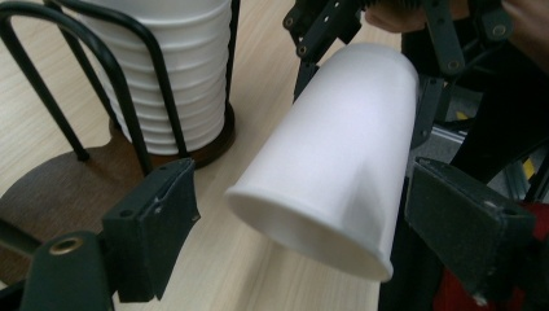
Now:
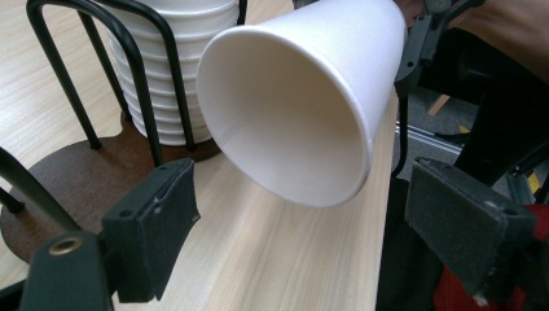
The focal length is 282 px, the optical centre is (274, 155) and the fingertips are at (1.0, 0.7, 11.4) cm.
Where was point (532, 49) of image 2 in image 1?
[543, 44]
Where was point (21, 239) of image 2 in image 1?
[5, 263]
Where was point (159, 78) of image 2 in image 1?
[147, 89]
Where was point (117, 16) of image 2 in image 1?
[95, 28]
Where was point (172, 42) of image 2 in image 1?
[158, 53]
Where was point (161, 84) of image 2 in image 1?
[148, 95]
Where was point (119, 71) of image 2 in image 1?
[104, 80]
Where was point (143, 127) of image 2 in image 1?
[129, 137]
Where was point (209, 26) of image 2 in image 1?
[198, 34]
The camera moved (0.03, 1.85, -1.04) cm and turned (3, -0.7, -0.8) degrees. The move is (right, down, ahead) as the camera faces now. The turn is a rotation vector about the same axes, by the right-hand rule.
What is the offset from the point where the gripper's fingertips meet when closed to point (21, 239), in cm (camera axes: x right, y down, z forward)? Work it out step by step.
Match in image 1: (5, 263)
Lens distortion: small
With the camera's turn undone = (5, 263) rotated by (-3, 0.7, 0.8) degrees = (4, 275)
Parallax in y = 275 − 239 = 36 px
Pixels from centre = 275 − 155 = 120 px
Depth = (focal length × move down − pixels from centre × move ahead) / parallax = (282 × 1.85 − 120 × (-1.04)) / 36 = (521.7 − (-124.8)) / 36 = 646.5 / 36 = 18.0 cm
Right of the camera ≈ -16.3 cm
Down from the camera ≈ 5.4 cm
Offset = (right, down, depth) − fingertips = (-16.3, 5.4, 18.0) − (1.0, 0.7, 11.4) = (-17.3, 4.7, 6.6) cm
Is that point where the fingertips would close? no
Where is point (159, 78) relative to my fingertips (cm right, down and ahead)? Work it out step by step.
Match in image 1: (147, 89)
Lens distortion: small
With the camera's turn undone = (147, 89) rotated by (-3, 0.7, 0.8) degrees = (153, 103)
Parallax in y = 103 − 78 = 25 px
Pixels from centre = 103 − 155 = -52 px
Depth = (focal length × move down − pixels from centre × move ahead) / parallax = (282 × 1.85 − (-52) × (-1.04)) / 25 = (521.7 − 54.08) / 25 = 467.62 / 25 = 18.7 cm
Right of the camera = (x − centre x) × depth / focal length = (159 − 274) × 18.7 / 282 = -7.6 cm
Down from the camera = (y − centre y) × depth / focal length = (78 − 155) × 18.7 / 282 = -5.1 cm
Offset = (right, down, depth) − fingertips = (-7.6, -5.1, 18.7) − (1.0, 0.7, 11.4) = (-8.6, -5.8, 7.3) cm
Is that point where the fingertips would close? no
